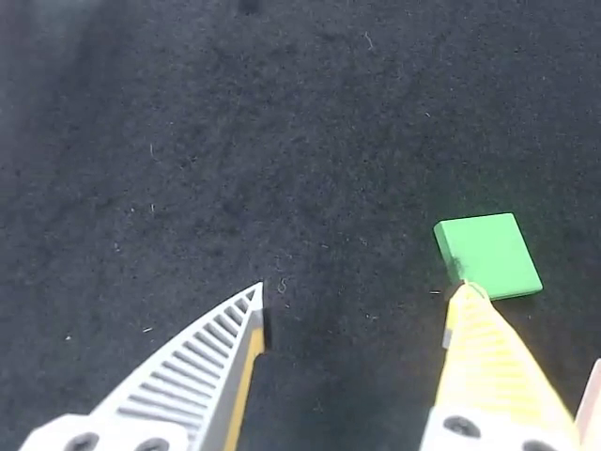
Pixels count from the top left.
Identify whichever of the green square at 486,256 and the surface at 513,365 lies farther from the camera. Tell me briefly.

The green square at 486,256.

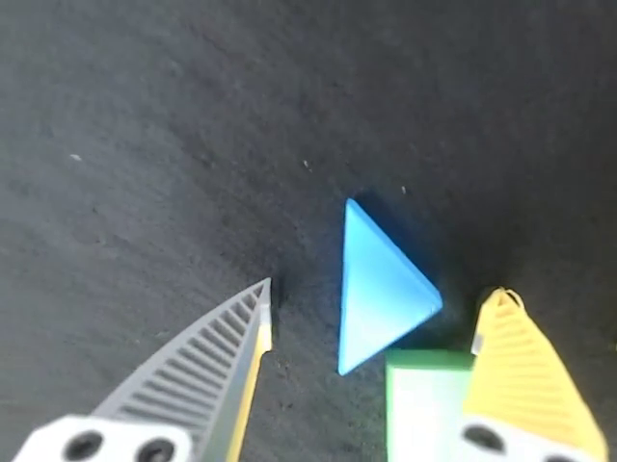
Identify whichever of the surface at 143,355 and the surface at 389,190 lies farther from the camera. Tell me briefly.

The surface at 143,355.

